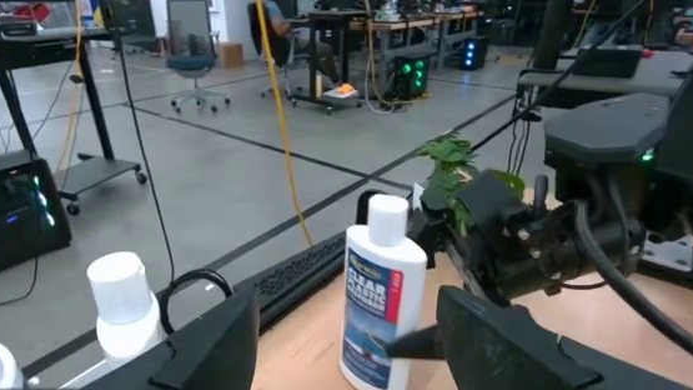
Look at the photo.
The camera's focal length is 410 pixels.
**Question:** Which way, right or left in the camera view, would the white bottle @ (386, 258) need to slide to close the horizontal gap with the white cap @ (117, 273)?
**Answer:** left

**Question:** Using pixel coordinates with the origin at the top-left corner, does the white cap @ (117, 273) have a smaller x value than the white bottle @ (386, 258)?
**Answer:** yes

